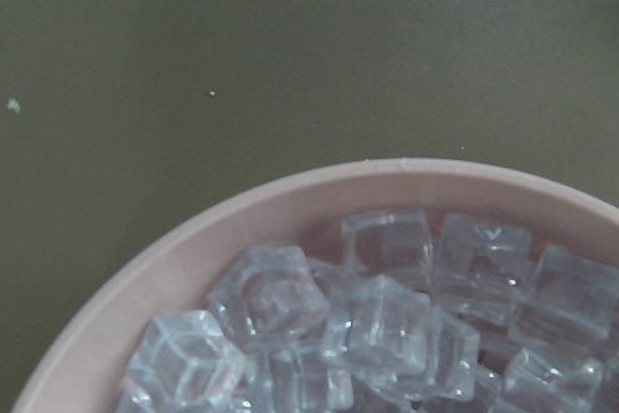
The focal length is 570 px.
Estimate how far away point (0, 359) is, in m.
0.232
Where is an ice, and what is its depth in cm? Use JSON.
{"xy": [267, 301], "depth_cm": 16.4}
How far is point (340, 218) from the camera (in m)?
0.161
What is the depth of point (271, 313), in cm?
16.3
